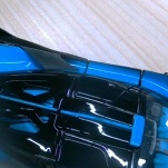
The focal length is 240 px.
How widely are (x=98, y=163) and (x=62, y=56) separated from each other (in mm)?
49

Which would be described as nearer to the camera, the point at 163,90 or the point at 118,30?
the point at 163,90

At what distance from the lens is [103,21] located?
0.503ft

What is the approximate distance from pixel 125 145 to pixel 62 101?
28 millimetres

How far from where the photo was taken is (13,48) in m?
0.106

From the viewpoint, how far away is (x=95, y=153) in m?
0.086

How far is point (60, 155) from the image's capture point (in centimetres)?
8.7

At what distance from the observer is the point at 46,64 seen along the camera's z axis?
0.342ft

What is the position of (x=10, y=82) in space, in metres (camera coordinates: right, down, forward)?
(-0.031, 0.000, 0.099)

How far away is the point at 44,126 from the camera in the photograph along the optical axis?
0.090 meters

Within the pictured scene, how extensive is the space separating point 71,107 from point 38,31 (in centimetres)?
7.4

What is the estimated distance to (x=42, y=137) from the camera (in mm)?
89

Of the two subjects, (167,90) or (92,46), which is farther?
(92,46)

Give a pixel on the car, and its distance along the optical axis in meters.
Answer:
[89,112], 0.091 meters

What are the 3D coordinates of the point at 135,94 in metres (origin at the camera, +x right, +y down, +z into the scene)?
(0.020, 0.004, 0.098)

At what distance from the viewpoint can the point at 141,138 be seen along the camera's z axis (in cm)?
8.9
